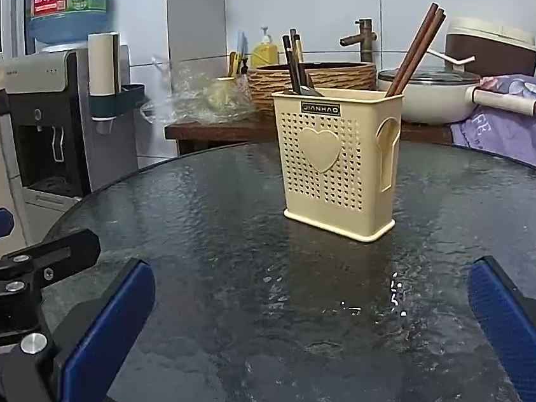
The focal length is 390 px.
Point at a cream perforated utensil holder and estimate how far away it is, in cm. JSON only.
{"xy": [339, 166], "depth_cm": 42.1}
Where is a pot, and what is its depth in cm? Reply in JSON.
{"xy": [428, 99], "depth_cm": 92.4}
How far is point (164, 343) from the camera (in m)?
0.265
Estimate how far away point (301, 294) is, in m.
0.334
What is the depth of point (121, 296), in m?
0.093
